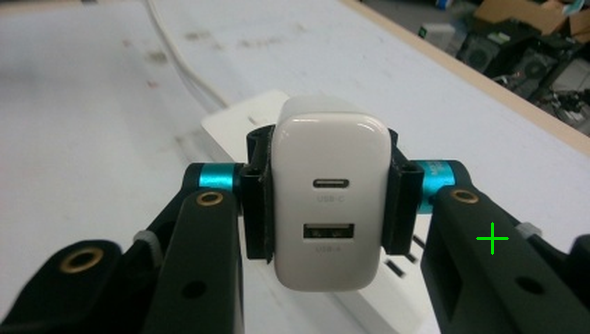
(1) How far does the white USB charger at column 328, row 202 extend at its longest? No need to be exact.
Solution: Approx. 2 inches.
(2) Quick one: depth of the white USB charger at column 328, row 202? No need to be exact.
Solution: Approx. 3 inches.
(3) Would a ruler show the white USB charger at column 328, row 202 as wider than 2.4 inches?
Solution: No.
